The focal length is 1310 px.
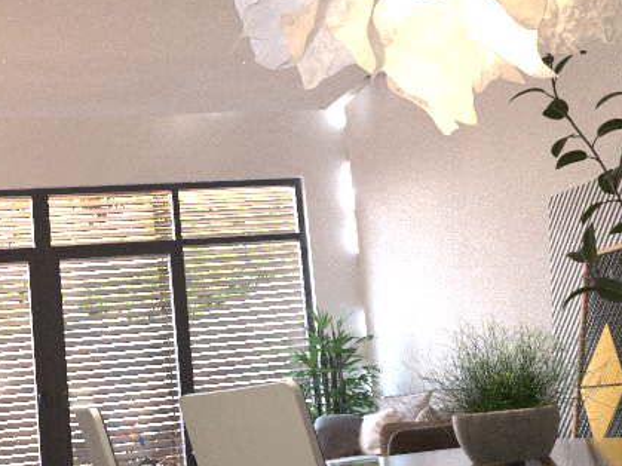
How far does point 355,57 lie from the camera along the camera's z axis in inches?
113

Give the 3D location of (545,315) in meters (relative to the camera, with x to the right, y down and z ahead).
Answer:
(1.49, 0.52, 8.29)

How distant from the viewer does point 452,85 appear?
9.35 ft

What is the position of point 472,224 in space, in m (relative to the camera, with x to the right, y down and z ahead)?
(1.15, -0.06, 9.29)

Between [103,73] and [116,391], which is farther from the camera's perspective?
[116,391]

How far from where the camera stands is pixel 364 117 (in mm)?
11353

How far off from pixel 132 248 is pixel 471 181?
3329 mm

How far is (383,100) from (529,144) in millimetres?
2678

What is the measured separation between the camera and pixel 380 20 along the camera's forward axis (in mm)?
3159

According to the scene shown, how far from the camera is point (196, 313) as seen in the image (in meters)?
11.4

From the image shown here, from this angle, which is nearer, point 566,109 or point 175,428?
point 566,109

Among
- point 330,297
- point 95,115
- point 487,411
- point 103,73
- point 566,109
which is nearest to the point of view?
point 487,411

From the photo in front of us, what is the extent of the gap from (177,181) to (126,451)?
2.32 m

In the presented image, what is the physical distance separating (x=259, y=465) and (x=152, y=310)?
9128 mm

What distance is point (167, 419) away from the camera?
440 inches

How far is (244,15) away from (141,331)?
844 cm

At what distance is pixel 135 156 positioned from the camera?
11.3 metres

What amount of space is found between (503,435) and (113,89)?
25.3 feet

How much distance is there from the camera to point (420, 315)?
407 inches

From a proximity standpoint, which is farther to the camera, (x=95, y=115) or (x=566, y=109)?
(x=95, y=115)

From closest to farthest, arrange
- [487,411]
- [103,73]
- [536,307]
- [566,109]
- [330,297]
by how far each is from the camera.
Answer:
1. [487,411]
2. [566,109]
3. [536,307]
4. [103,73]
5. [330,297]

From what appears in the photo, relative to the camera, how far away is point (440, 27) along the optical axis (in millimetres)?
2807

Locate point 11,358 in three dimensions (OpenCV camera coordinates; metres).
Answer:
(-2.45, 1.03, 10.89)
